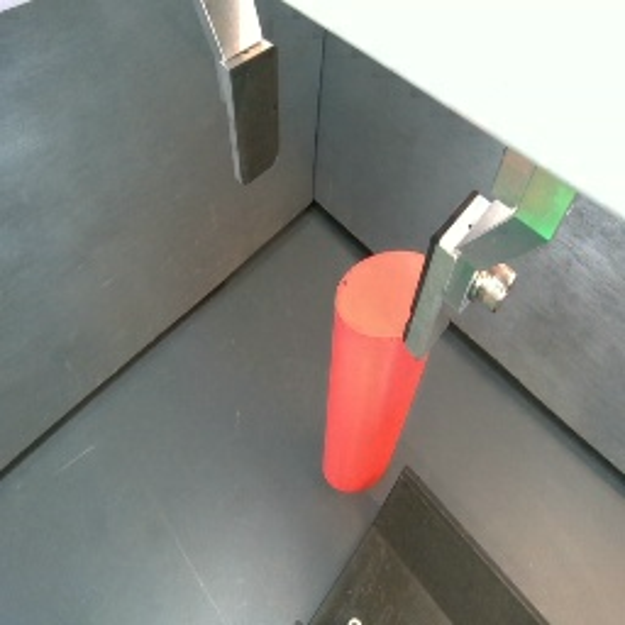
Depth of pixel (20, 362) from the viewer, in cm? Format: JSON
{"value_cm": 28.1}
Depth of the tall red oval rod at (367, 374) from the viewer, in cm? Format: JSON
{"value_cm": 17.5}
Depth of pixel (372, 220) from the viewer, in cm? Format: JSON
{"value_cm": 37.9}
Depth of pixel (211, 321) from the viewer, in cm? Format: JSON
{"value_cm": 35.0}
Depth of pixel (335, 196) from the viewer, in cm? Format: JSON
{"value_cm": 40.0}
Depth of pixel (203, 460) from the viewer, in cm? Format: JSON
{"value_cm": 29.0}
